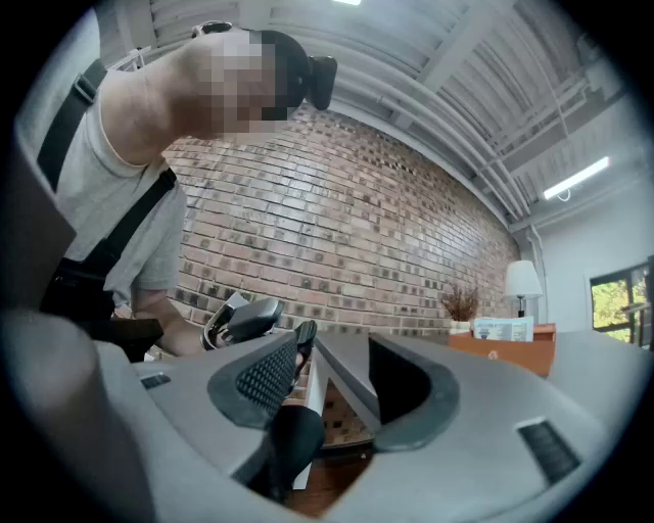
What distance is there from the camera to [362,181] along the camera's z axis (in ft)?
2.872

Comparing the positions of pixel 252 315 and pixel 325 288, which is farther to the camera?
pixel 325 288

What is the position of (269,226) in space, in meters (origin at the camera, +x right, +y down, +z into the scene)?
(-0.257, -0.149, 0.643)

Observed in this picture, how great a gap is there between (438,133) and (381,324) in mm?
1866

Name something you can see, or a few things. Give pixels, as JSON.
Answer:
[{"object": "box", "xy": [511, 353]}]

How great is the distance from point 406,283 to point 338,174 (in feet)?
2.398

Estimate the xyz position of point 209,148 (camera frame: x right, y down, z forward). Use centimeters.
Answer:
(-67.8, -64.2, 64.1)

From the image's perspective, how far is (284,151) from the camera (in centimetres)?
76.9

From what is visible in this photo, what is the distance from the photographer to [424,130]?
1415mm

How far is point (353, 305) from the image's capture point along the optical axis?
0.668 metres

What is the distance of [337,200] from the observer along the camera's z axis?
30.77 inches

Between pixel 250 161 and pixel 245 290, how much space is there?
0.665 metres

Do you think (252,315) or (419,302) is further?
(419,302)

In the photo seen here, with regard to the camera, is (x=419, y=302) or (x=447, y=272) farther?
(x=447, y=272)

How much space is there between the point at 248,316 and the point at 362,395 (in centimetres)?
16.0

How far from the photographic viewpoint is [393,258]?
798 mm

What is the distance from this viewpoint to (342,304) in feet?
2.150

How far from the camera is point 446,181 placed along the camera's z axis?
4.197 feet
